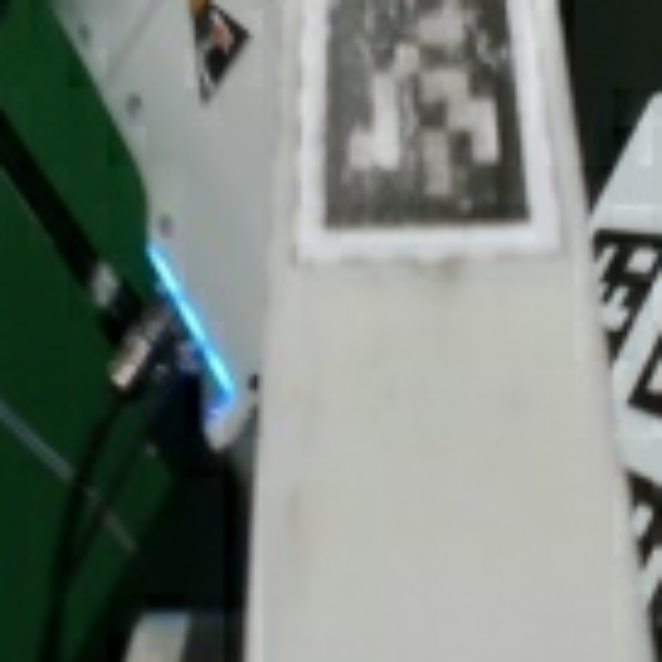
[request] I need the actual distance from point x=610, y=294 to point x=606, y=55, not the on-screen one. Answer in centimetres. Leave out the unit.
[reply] 13
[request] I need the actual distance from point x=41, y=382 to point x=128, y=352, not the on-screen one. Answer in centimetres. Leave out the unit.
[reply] 25
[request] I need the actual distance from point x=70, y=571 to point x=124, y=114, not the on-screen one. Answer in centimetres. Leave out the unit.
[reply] 23
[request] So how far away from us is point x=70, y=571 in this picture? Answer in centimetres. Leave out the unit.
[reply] 61
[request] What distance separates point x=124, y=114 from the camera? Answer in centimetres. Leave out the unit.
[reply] 49
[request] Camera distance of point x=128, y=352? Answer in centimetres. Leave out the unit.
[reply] 57
